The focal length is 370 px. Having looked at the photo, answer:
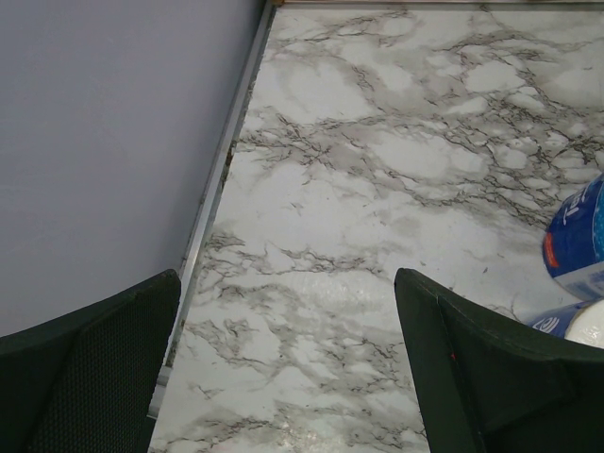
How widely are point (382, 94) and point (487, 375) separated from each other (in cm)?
38.0

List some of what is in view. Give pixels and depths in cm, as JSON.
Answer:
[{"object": "blue roll", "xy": [578, 241], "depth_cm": 27.6}]

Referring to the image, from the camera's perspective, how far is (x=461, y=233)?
1.145ft

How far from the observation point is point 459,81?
1.301 ft

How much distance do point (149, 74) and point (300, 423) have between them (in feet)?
1.095

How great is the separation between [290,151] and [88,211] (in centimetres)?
20.7

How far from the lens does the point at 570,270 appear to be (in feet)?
0.960

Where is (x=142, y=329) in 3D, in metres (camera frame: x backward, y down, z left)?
(-0.113, 0.030, 0.050)

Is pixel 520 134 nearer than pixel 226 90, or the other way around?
pixel 520 134

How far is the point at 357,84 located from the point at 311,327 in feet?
0.889

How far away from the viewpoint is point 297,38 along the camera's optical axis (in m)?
0.451

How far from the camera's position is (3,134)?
0.697 feet

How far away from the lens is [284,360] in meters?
0.343

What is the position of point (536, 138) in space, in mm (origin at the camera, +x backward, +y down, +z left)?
(-364, -93, -229)

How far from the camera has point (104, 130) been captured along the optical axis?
11.22 inches

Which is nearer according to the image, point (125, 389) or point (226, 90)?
point (125, 389)

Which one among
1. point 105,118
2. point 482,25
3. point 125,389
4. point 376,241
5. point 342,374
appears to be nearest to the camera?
point 125,389

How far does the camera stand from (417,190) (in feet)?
1.210
